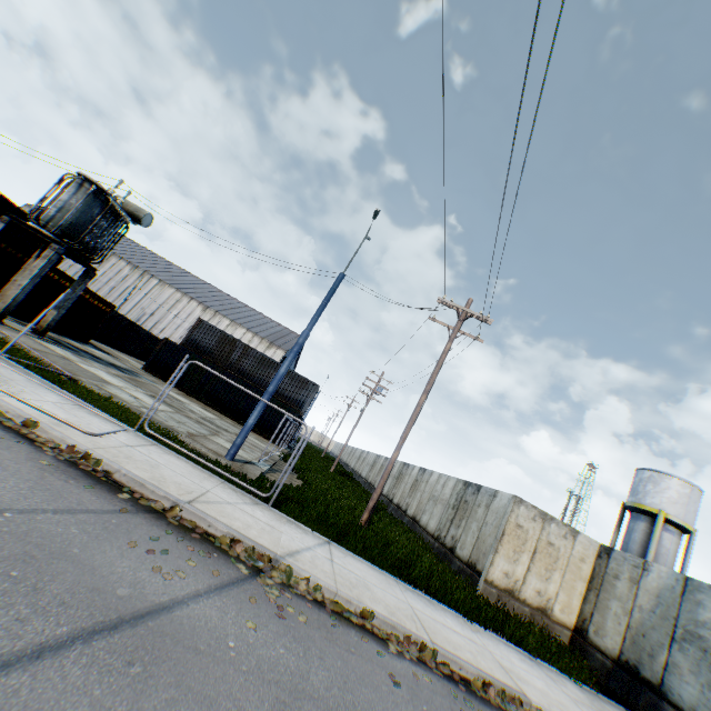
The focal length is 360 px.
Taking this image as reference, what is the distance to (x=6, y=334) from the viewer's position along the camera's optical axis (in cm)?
1148

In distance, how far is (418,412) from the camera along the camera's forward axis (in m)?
13.2

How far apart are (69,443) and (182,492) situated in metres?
1.99

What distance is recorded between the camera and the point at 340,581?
646 centimetres

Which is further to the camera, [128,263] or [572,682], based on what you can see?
[128,263]

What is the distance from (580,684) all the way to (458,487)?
8443 mm

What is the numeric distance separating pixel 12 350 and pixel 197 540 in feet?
28.8

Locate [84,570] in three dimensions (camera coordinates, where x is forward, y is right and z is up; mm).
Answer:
(3512, -2672, -2123)

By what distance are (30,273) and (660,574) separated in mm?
23012

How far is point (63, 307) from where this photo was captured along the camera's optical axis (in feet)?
50.1

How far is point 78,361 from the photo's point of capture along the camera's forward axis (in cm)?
1424

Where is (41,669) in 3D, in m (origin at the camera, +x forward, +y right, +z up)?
(2.39, -2.11, -2.11)

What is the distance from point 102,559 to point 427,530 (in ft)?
53.5

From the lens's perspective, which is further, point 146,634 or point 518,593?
point 518,593

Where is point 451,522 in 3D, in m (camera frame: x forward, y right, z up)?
(15.63, 4.23, -7.35)

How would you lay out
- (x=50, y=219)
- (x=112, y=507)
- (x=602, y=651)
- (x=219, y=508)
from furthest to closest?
1. (x=50, y=219)
2. (x=602, y=651)
3. (x=219, y=508)
4. (x=112, y=507)

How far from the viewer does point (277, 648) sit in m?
3.98

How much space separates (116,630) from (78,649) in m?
0.38

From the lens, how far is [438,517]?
1709 cm

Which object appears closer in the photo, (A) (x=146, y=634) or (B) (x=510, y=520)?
(A) (x=146, y=634)

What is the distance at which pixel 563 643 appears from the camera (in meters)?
11.5

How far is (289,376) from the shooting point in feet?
102

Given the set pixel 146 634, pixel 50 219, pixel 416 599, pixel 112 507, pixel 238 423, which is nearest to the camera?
pixel 146 634
